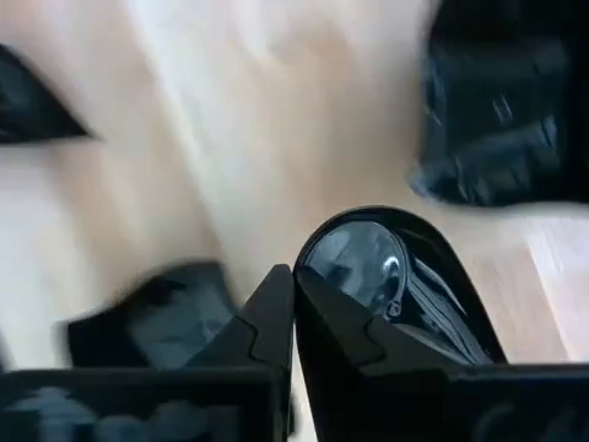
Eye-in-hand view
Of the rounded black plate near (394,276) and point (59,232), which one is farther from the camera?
point (59,232)
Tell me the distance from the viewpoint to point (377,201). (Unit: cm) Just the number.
19.1
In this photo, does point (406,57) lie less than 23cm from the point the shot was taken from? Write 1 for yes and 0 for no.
1
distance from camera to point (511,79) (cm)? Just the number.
17.2
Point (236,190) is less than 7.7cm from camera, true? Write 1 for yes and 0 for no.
0
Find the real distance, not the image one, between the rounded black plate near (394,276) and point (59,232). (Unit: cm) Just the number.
17.4
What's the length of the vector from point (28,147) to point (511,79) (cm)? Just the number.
23.1
